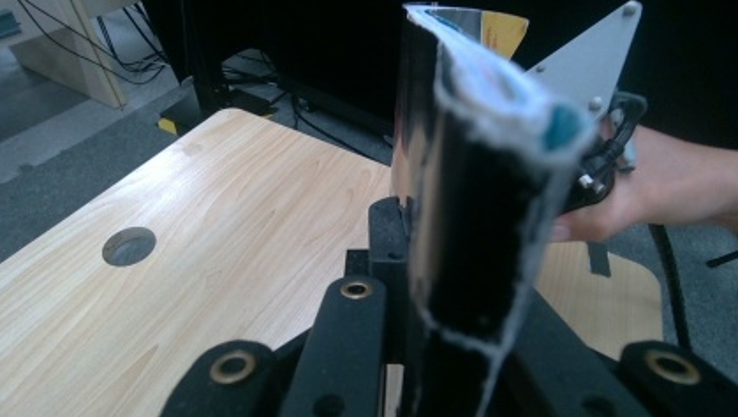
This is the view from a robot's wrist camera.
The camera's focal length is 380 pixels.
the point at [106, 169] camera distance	127.3 centimeters
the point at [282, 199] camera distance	45.1 centimeters
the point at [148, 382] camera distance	30.6 centimeters
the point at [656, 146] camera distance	24.0 centimeters
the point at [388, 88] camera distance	133.1 centimeters
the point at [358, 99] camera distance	143.1 centimeters
